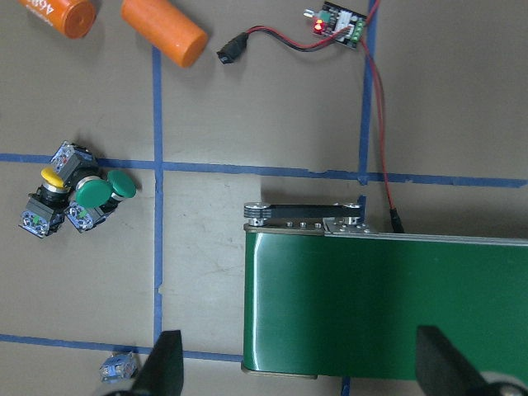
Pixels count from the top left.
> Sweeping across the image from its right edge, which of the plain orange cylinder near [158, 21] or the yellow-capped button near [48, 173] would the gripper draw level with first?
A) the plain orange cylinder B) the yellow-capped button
A
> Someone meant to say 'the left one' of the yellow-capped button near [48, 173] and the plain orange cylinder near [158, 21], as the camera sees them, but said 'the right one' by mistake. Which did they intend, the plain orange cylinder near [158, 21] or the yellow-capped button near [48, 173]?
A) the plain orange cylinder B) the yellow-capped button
B
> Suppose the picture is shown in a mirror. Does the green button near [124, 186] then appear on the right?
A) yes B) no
A
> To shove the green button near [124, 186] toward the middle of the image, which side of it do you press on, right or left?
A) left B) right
A
